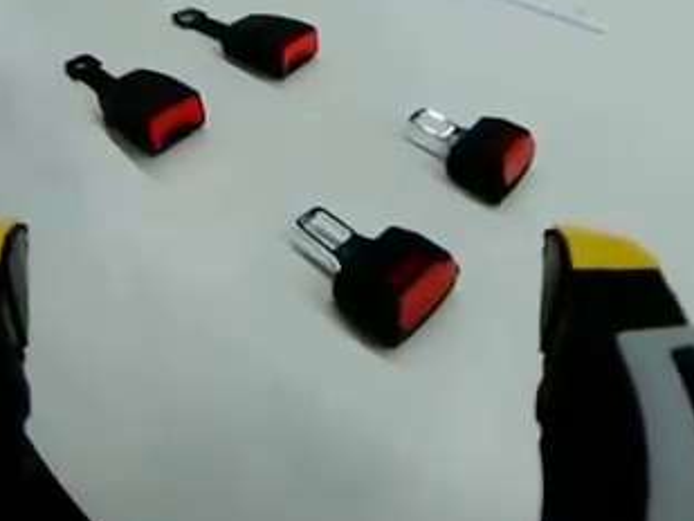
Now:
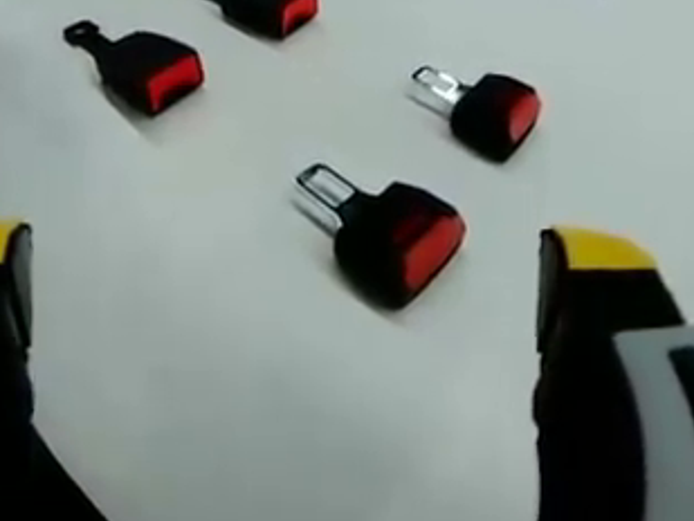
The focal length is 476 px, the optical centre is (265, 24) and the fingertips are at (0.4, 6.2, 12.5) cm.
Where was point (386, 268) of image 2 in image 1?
[381, 309]
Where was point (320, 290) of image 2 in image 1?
[317, 330]
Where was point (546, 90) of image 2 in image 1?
[541, 133]
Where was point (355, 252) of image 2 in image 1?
[352, 294]
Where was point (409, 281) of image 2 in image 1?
[404, 322]
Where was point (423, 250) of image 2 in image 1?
[417, 292]
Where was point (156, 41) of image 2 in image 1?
[158, 79]
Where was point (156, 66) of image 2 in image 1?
[158, 105]
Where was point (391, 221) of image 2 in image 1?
[387, 264]
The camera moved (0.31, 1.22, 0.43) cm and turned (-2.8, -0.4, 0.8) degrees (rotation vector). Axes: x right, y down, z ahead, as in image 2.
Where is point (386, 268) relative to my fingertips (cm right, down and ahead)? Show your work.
Match in image 1: (381, 309)
Lens distortion: too large to triangulate
Estimated depth ≈ 17.5 cm
Right of the camera ≈ 5.0 cm
Down from the camera ≈ 10.1 cm
From the fingertips = (right, down, depth) − fingertips = (5.0, 10.1, 17.5) − (0.4, 6.2, 12.5) = (4.6, 3.9, 5.0) cm
If I closed now, would that point be between the fingertips? no
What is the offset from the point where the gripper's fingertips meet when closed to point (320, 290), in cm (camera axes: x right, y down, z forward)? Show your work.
Match in image 1: (317, 330)
Lens distortion: too large to triangulate
Estimated depth ≈ 19.0 cm
Right of the camera ≈ 2.5 cm
Down from the camera ≈ 12.0 cm
From the fingertips = (right, down, depth) − fingertips = (2.5, 12.0, 19.0) − (0.4, 6.2, 12.5) = (2.1, 5.8, 6.5) cm
If I closed now, would that point be between the fingertips? no
